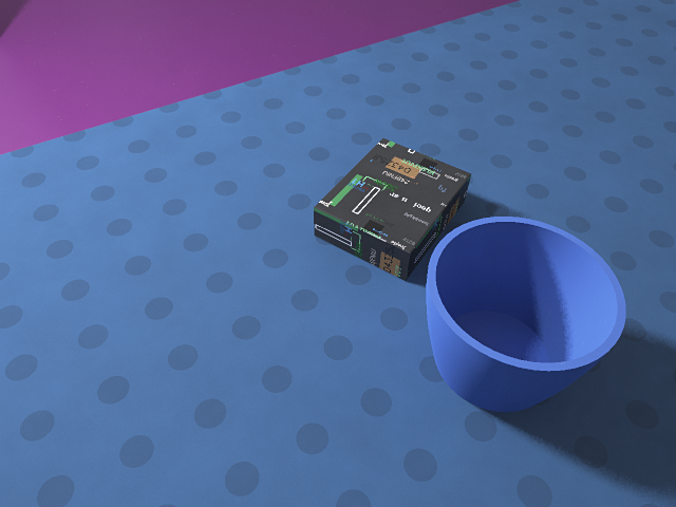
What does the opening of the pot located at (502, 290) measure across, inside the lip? 9 centimetres.
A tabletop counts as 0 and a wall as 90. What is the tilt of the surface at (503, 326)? 0°.
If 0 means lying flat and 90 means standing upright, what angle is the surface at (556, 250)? 84°.
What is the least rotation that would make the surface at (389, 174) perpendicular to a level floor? 90°.
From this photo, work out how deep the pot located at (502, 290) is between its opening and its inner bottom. 7 centimetres.
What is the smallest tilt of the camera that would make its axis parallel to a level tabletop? 49°.
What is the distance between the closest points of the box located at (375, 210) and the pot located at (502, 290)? 3 centimetres.
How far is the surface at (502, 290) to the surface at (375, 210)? 10 centimetres.
